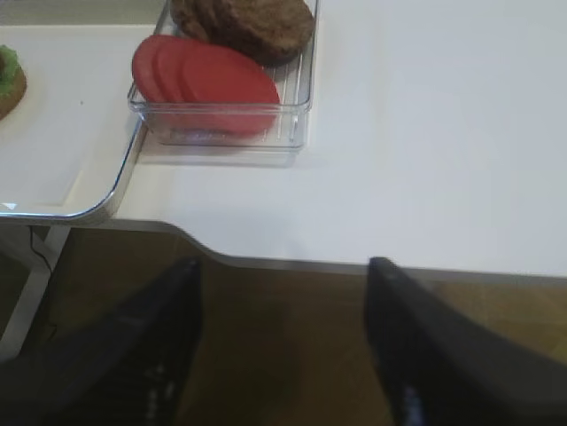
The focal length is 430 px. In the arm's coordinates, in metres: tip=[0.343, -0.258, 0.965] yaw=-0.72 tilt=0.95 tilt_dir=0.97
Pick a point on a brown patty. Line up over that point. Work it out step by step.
Brown patty: at (270, 31)
Spot straight below the gripper: (324, 383)
Offset right in the image ≈ -0.030 m
Offset up in the image ≈ 0.271 m
Image right, in the arm's axes = (cos(yaw), sin(yaw)) = (cos(-0.72), sin(-0.72)) = (0.752, -0.659)
Image up, in the arm's axes = (-sin(yaw), cos(yaw)) = (0.659, 0.752)
Move = offset right × image right + offset up × image up = -0.030 × (0.752, -0.659) + 0.271 × (0.659, 0.752) = (0.156, 0.224) m
Goal = tip + move = (0.343, -0.258) + (0.156, 0.224) = (0.499, -0.034) m
Distance to move = √(0.156² + 0.224²) = 0.273 m
Lined up already (within 0.02 m)? 0.273 ≥ 0.02, so no
